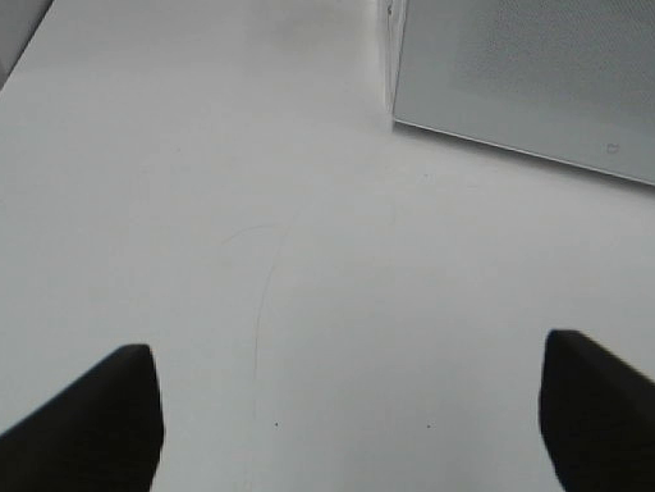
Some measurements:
What's the depth of the surface at (255, 103) in this frame? Answer: Roughly 57.0 centimeters from the viewpoint.
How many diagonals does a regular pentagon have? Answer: A regular pentagon has five diagonals.
Depth estimate for the surface at (59, 26), please. Answer: Somewhere near 65.4 centimeters.
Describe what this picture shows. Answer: A mostly bare white surface with faint scratches, a grey panel with a fine dotted texture at the upper right, and two dark gripper fingers at the bottom corners.
Report the depth value at the bare white table located at (264, 150). Answer: 52.9 centimeters or so.
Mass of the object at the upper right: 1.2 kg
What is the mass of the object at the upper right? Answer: 1.2 kg
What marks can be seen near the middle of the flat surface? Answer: Thin, faint curved lines, like scratches
camera to the surface at (590, 442) distance pls Answer: Approximately 10.1 centimeters.
